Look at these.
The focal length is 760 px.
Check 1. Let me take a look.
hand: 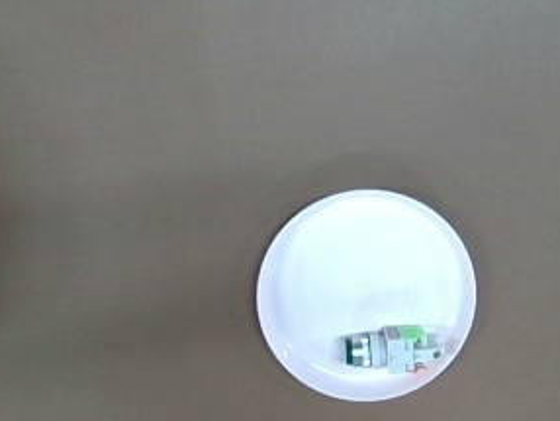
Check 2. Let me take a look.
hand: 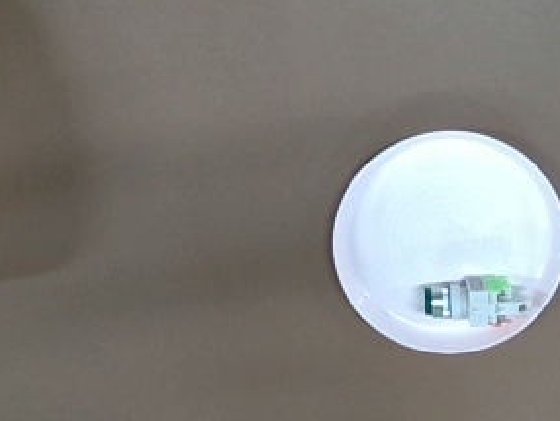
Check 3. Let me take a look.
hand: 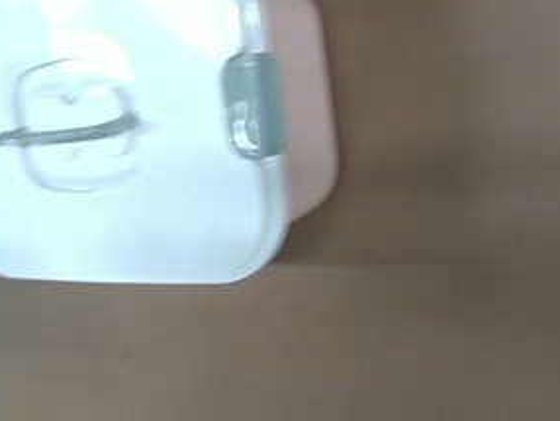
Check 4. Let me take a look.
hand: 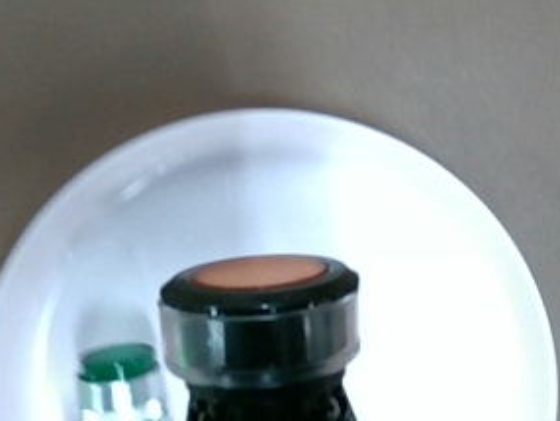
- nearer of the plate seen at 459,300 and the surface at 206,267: The surface at 206,267
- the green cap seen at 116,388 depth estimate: 228 millimetres
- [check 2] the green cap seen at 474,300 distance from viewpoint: 600 millimetres
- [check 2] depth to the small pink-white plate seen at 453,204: 599 millimetres
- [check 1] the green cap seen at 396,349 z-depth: 641 millimetres
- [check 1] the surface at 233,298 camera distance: 659 millimetres
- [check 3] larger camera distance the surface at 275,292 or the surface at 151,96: The surface at 275,292
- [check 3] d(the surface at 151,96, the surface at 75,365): 437 millimetres
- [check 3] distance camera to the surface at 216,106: 497 millimetres
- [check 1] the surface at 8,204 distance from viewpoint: 652 millimetres
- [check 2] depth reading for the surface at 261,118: 613 millimetres
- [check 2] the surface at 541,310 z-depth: 598 millimetres
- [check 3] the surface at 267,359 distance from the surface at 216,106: 302 millimetres
